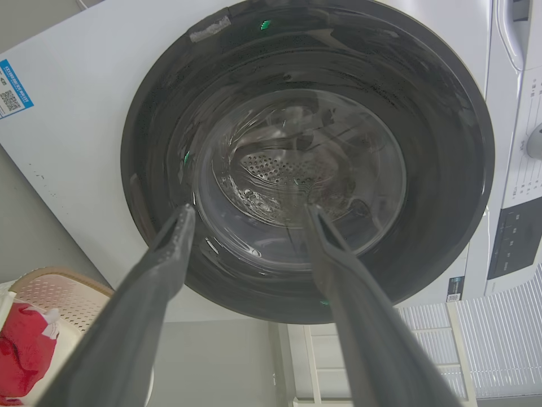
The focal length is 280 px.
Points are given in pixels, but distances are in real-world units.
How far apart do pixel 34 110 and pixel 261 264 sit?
45.1cm

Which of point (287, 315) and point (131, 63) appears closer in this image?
point (131, 63)

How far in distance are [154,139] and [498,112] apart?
438mm

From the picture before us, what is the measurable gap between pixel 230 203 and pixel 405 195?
0.277 metres

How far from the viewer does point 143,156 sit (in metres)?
0.386

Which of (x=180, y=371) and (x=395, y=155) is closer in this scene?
(x=395, y=155)

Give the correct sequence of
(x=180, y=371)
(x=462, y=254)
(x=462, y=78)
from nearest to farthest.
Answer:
(x=462, y=78) → (x=462, y=254) → (x=180, y=371)

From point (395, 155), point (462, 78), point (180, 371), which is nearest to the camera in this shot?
point (462, 78)

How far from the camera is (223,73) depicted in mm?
317

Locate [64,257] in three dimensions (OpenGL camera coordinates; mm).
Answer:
(-426, -112, -546)

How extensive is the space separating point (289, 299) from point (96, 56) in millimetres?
477

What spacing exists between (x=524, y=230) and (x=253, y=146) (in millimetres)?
455

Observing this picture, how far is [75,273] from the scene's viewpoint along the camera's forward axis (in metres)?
0.419

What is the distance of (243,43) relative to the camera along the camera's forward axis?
291mm

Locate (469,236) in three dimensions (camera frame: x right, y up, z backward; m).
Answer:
(0.266, -0.043, -0.382)

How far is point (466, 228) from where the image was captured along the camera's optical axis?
1.235ft

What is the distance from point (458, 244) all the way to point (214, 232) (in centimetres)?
36.6

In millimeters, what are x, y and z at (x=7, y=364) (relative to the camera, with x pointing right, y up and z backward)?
(-343, -212, -330)

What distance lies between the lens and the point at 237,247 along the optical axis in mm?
497

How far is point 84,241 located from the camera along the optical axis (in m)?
0.559

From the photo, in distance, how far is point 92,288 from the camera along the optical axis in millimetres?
452

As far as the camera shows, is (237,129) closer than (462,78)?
No

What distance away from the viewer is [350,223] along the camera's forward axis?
474 millimetres
